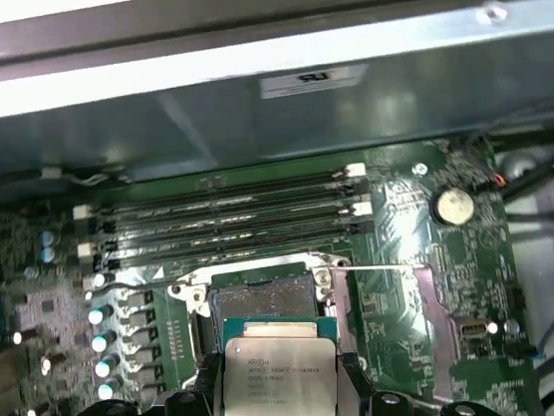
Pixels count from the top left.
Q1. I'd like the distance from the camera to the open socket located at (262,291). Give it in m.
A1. Roughly 0.219 meters.

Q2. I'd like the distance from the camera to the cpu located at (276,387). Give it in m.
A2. Roughly 0.150 meters.

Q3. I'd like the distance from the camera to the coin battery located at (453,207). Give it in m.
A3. Roughly 0.216 meters.

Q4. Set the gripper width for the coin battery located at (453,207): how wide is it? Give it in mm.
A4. About 23 millimeters across.

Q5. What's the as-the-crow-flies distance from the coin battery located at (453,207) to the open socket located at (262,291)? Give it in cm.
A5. 11.5 centimeters or so.

